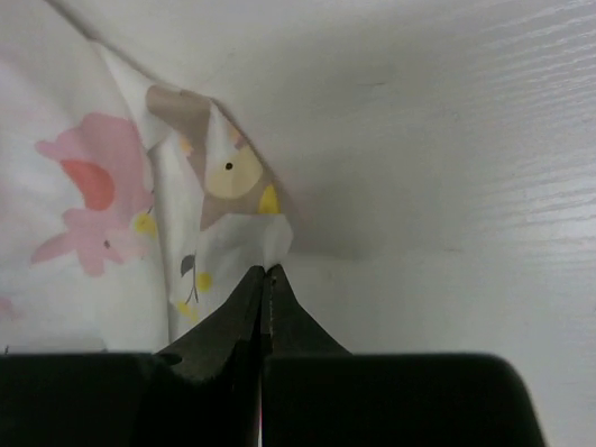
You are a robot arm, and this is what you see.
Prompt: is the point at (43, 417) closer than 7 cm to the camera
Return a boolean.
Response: True

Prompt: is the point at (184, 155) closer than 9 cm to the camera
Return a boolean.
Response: False

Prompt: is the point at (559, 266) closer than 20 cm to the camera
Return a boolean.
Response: True

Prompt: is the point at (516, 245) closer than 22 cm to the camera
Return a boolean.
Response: True

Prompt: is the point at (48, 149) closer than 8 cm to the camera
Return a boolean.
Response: False

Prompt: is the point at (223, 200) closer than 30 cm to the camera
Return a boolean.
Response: True

